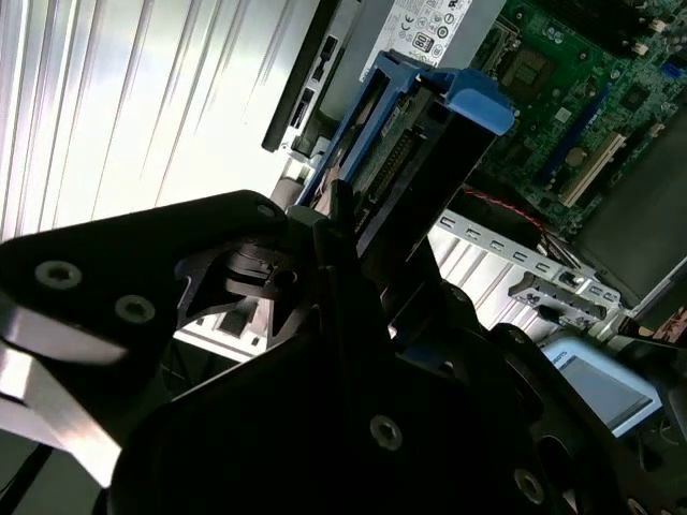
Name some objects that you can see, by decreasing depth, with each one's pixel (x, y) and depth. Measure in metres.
- blue tablet device: [622, 398], 0.604 m
- green circuit board: [552, 73], 0.403 m

